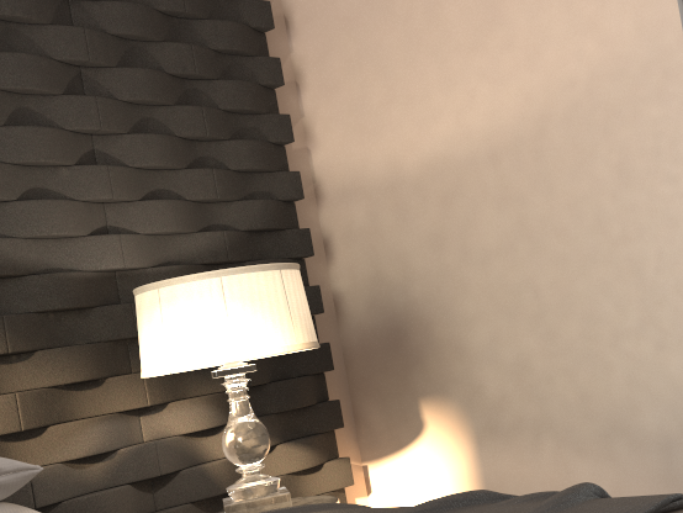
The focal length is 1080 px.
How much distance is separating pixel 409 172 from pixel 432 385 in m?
0.73

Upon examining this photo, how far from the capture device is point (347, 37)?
12.6 feet

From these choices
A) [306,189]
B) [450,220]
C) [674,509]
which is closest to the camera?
[674,509]

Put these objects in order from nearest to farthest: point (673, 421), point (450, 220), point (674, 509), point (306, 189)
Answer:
point (674, 509) → point (673, 421) → point (450, 220) → point (306, 189)

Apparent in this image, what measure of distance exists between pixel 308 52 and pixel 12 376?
5.45 ft

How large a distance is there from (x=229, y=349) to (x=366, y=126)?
1364mm

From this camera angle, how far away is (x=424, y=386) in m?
3.68

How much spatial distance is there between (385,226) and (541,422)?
0.88 metres

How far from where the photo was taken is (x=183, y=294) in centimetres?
270

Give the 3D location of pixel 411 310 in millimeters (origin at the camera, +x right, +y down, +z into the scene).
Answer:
(239, 183, 3703)

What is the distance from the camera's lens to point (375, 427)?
12.6 feet

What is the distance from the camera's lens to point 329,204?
393 centimetres

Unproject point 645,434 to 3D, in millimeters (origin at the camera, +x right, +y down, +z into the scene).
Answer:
(903, 530, 3137)

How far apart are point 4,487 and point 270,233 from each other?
1.58m

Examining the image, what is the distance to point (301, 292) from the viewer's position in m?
2.84

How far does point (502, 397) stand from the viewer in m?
3.47

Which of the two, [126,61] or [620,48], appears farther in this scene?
[126,61]

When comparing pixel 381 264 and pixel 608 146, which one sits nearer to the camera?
pixel 608 146

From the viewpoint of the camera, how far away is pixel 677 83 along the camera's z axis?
3.03 metres

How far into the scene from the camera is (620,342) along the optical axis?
3177 millimetres

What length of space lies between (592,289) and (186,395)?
1.26 m

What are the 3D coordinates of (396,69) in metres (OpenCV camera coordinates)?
(0.19, -0.63, 3.70)

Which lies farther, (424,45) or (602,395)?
(424,45)
